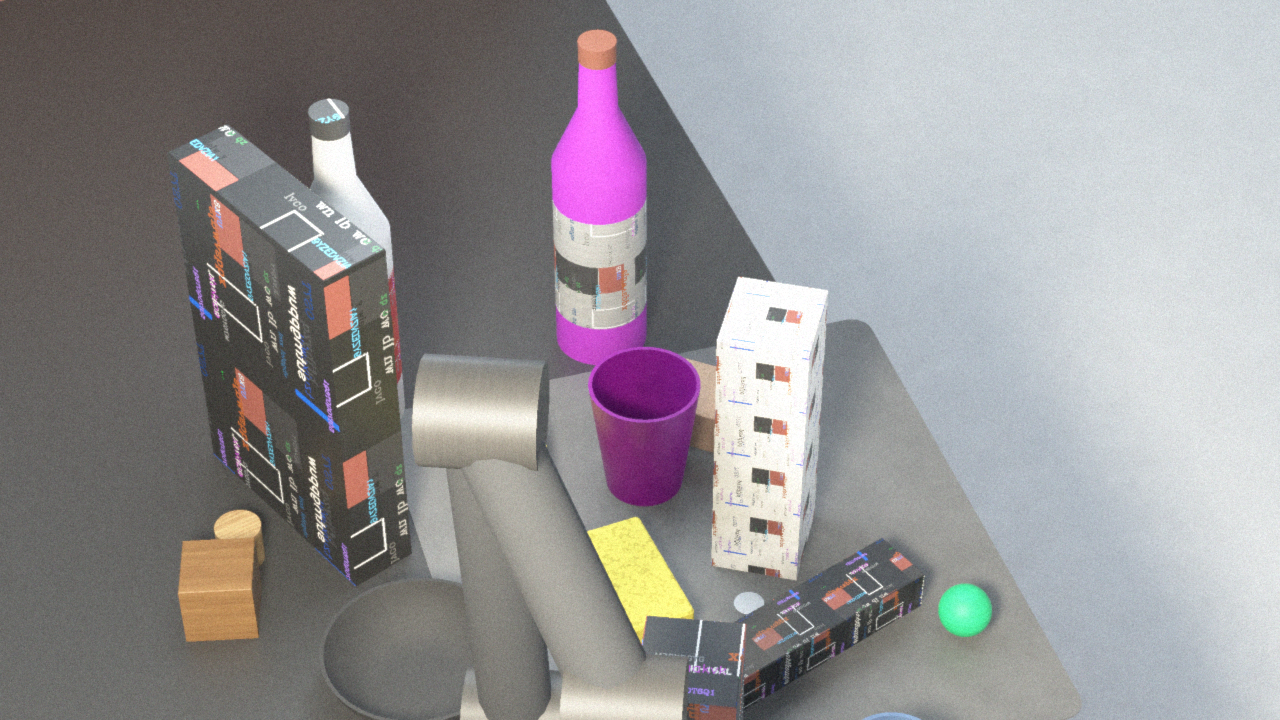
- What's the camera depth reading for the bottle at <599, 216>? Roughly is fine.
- about 7 feet
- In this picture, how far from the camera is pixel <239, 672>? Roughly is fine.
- about 6 feet
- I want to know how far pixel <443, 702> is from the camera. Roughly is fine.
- about 6 feet
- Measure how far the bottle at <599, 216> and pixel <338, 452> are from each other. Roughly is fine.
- about 1 foot
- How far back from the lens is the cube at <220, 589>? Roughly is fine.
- about 6 feet
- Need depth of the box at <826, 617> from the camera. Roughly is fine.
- about 6 feet
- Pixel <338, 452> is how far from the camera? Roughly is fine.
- about 6 feet
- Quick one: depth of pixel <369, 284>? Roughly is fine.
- about 6 feet
